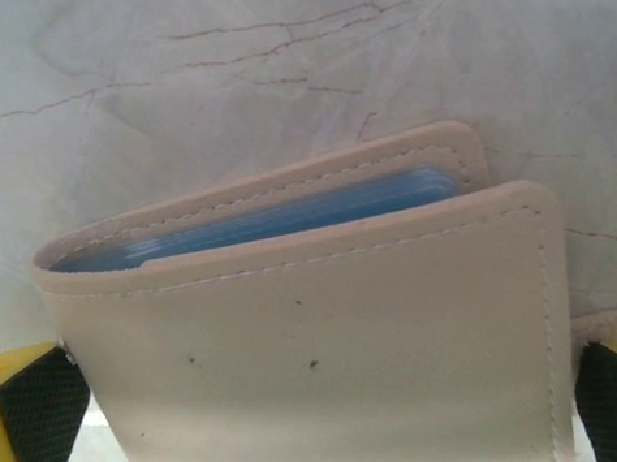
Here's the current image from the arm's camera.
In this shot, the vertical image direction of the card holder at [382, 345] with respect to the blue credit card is down.
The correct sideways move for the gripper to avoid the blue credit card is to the left.
